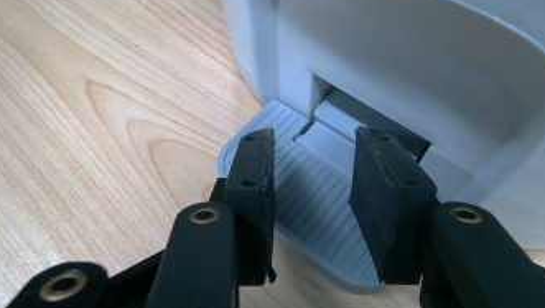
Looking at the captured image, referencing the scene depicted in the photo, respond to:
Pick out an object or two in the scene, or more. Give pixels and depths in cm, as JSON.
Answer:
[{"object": "ribbed grey pedal", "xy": [307, 206], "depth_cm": 9.7}]

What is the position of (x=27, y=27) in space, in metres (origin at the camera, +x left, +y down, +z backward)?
(0.119, -0.062, -0.177)

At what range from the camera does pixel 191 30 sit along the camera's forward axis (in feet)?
0.563

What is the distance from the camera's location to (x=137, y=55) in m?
0.164

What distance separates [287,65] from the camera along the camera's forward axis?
0.116 metres

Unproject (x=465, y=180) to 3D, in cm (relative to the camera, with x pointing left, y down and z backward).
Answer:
(-4.4, 0.6, -8.1)

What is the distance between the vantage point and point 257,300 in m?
0.106

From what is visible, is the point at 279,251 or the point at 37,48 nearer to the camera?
the point at 279,251

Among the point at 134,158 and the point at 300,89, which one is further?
the point at 134,158

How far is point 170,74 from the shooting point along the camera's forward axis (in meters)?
0.156

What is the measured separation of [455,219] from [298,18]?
0.209ft

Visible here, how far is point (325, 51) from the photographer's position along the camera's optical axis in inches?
3.72

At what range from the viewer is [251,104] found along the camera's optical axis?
14.6 cm

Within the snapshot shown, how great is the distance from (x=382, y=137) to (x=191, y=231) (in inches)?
2.10

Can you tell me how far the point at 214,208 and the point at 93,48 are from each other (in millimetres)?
132

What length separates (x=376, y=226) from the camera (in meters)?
0.080

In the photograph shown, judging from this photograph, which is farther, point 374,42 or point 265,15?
point 265,15

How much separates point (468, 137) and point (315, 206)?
42 mm
